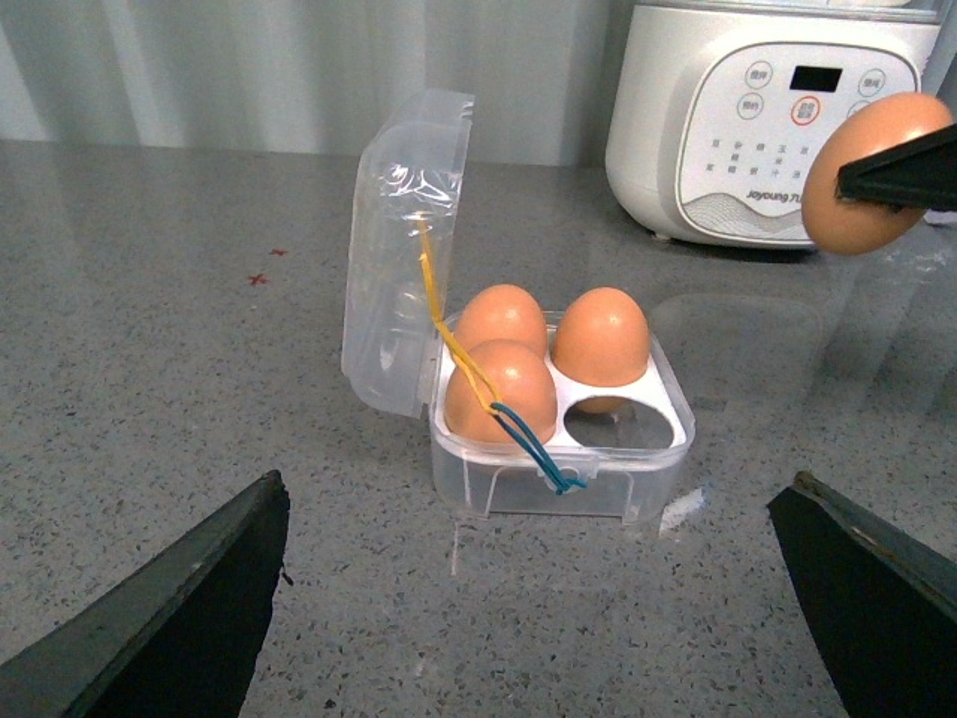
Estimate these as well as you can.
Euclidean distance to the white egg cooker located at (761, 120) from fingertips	40.2 centimetres
